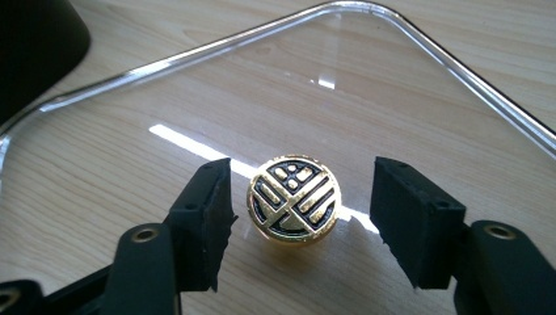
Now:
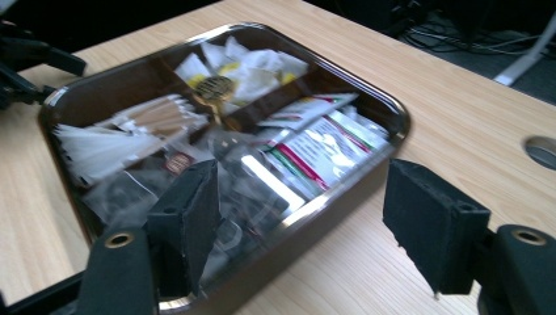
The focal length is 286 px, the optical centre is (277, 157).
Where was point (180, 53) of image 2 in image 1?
out of view
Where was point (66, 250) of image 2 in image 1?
out of view
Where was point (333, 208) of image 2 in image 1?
out of view
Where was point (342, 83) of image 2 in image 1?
out of view
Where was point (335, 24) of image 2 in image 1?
out of view
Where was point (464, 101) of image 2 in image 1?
out of view
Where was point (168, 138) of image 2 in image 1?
out of view
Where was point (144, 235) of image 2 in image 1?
on the gripper
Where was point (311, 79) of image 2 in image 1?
out of view
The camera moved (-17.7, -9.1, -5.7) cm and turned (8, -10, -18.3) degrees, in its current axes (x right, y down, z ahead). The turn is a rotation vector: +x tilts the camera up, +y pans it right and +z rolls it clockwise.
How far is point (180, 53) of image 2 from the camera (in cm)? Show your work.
In image 1: out of view, so can't triangulate
Estimated depth ≈ 32.3 cm
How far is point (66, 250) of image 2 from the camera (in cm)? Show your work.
In image 1: out of view, so can't triangulate
Estimated depth ≈ 23.3 cm
